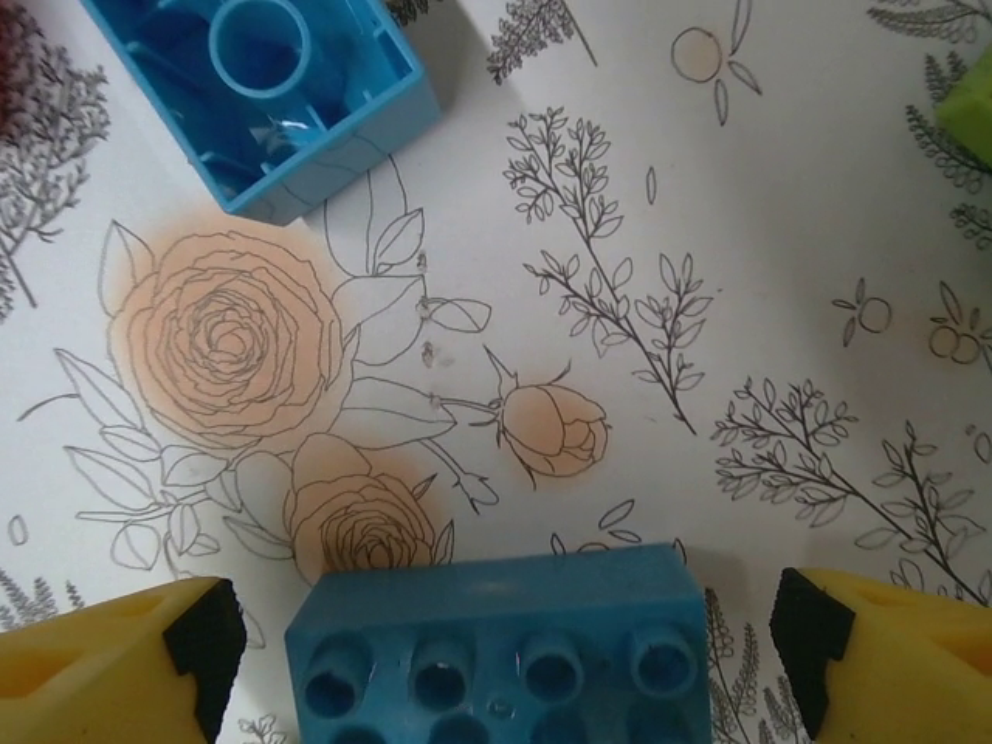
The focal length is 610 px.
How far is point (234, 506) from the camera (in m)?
0.108
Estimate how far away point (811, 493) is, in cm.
10.5
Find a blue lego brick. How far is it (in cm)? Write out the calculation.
Pixel: (549, 650)
Edges: (287, 644), (706, 644)
Size in the image = 706 - 287 = 419 px
Physical size ≈ 6.5 cm
Depth = focal length × physical size / size in the image = 610 × 6.5 / 419 = 9.5 cm
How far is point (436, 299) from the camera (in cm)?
10.2
